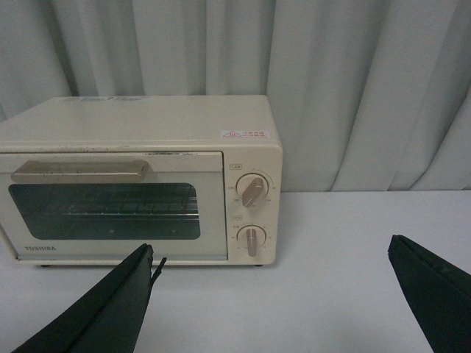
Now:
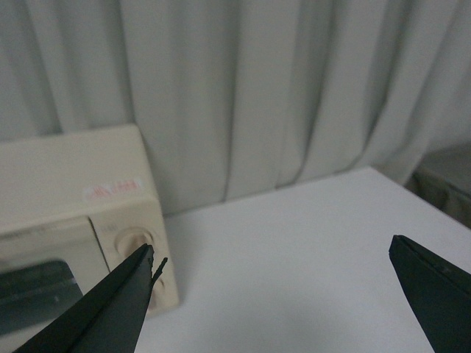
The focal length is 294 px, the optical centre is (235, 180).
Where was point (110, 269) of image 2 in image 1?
[225, 207]
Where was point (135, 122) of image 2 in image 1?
[266, 95]
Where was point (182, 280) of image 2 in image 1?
[277, 247]
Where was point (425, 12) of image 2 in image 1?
out of view
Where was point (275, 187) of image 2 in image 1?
[388, 188]
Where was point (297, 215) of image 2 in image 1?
[409, 221]
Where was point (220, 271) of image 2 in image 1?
[316, 249]
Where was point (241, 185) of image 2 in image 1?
[351, 177]
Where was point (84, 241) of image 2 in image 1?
[213, 173]
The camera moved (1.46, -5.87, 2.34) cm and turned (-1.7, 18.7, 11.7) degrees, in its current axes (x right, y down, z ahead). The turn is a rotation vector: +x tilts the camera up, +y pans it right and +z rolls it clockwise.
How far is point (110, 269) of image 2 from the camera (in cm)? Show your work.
In image 1: (225, 207)
Lens distortion: small
With the camera's turn undone = (225, 207) rotated by (1.7, -18.7, -11.7) degrees = (130, 211)
Parallax in y = 211 - 269 = -58 px
Pixels from centre = 211 - 180 = 31 px
Depth = (focal length * move down - pixels from centre * move ahead) / parallax = (294 * (-5.87) - 31 * 2.34) / (-58) = (-1725.78 - 72.54) / (-58) = -1798.32 / (-58) = 31.0 cm
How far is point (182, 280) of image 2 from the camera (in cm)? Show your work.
In image 1: (277, 247)
Lens distortion: small
With the camera's turn undone = (277, 247) rotated by (1.7, -18.7, -11.7) degrees = (193, 238)
Parallax in y = 238 - 280 = -42 px
Pixels from centre = 238 - 180 = 58 px
Depth = (focal length * move down - pixels from centre * move ahead) / parallax = (294 * (-5.87) - 58 * 2.34) / (-42) = (-1725.78 - 135.72) / (-42) = -1861.5 / (-42) = 44.3 cm
